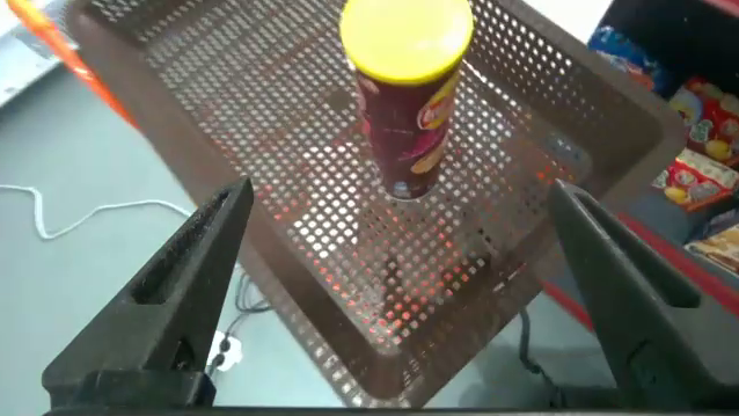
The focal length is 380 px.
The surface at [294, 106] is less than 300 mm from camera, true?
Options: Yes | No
No
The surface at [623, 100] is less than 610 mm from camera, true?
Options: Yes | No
Yes
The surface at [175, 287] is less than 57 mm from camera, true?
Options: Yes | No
No
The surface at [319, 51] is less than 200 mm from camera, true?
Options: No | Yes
No
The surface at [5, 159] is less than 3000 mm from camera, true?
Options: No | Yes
Yes
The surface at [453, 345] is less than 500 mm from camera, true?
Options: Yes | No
Yes
